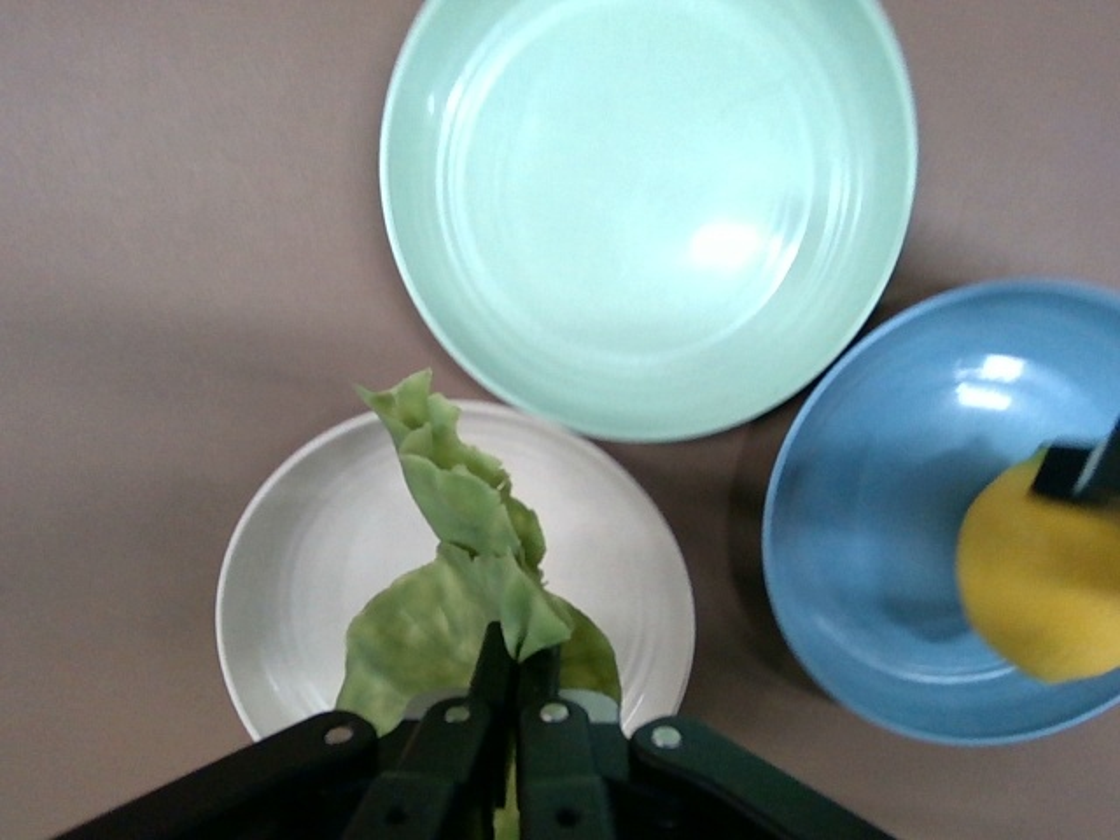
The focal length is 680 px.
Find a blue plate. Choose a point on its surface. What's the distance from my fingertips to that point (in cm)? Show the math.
Where the fingertips would meet: pixel (522, 684), depth: about 16.4 cm
Blue plate: pixel (998, 368), depth: about 28.0 cm
Forward = object depth - fingertip depth = 28.0 - 16.4 = 11.6 cm
Right of the fingertips: about 19.0 cm
Down from the fingertips: about -8.7 cm
Straight-line distance = sqrt(forward^2 + right^2 + down^2) = sqrt(11.6^2 + 19.0^2 + (-8.7)^2) = 23.9 cm
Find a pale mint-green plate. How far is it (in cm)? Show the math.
Location: (648, 200)
Edge pixels: (387, 220), (907, 220)
Apparent size = 907 - 387 = 520 px
Real size: about 19.3 cm
Distance = focal length * real size / apparent size = 680 * 19.3 / 520 = 25.2 cm
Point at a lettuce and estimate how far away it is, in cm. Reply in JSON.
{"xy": [413, 643], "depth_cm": 14.7}
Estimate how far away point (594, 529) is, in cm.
28.9
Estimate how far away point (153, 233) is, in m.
0.274
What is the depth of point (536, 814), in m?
0.088
